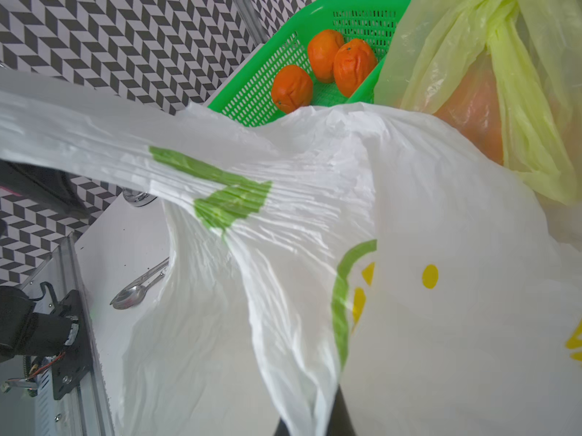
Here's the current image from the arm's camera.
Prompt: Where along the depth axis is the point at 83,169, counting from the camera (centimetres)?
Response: 8.2 cm or so.

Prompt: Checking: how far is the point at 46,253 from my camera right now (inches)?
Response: It's 24.9 in away.

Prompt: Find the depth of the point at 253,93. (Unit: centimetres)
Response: Maybe 49.0 cm.

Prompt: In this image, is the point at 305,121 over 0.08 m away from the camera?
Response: Yes

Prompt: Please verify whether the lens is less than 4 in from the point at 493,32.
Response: No

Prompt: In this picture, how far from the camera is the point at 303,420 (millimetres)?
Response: About 62 mm.

